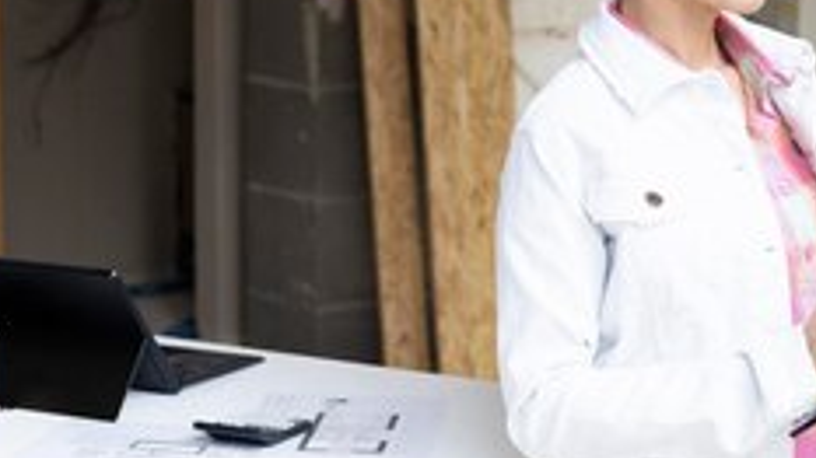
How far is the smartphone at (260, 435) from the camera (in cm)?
217.2
